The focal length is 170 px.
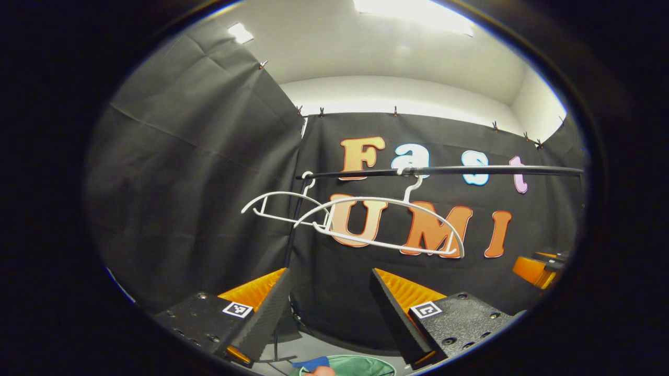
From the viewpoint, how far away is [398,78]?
63.50 inches

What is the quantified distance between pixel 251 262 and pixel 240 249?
5.19 inches

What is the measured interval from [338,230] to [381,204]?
0.938ft

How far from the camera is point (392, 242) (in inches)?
30.69

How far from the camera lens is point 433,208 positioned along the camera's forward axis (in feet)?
2.443

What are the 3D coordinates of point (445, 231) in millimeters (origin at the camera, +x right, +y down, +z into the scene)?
(571, 235, 687)

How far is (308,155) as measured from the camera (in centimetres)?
108.0

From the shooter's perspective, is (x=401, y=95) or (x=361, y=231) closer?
(x=361, y=231)

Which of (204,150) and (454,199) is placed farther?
(454,199)

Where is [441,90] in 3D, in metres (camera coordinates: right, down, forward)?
(1.369, -1.442, 1.397)

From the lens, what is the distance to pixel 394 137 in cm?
92.6

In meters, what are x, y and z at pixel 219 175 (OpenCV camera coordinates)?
(-0.470, -0.071, 0.571)

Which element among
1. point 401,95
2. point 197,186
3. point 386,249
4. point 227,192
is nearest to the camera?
point 197,186

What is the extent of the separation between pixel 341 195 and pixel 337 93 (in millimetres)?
1649

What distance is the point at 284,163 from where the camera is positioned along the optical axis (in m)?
0.988

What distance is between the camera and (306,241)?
968mm

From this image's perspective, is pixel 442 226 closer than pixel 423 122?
Yes

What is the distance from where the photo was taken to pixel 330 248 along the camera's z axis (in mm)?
904

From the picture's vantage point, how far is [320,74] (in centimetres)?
180.3

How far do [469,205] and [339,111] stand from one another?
3.710ft

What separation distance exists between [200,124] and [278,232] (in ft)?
2.664

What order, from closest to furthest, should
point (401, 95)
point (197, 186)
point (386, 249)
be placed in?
1. point (197, 186)
2. point (386, 249)
3. point (401, 95)

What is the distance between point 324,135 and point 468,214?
1.056m
